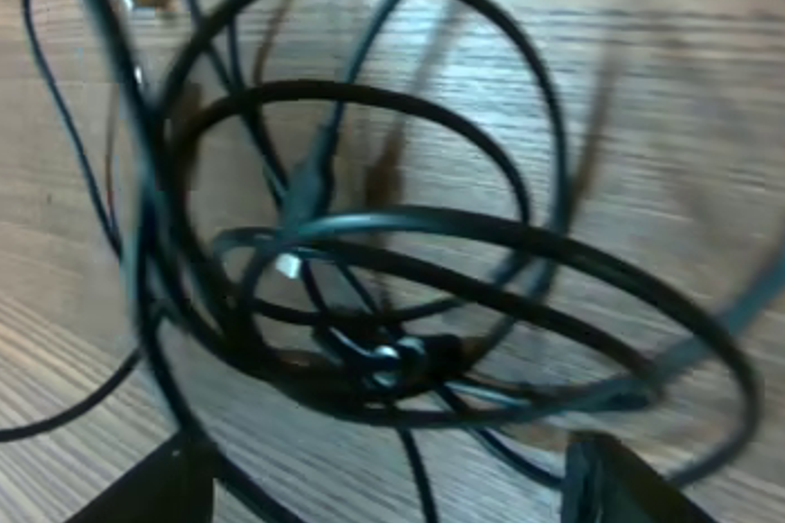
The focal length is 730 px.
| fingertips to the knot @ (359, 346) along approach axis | 9 centimetres |
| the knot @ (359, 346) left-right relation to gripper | left |
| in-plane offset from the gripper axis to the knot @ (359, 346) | left by 1 centimetre, then down by 5 centimetres |
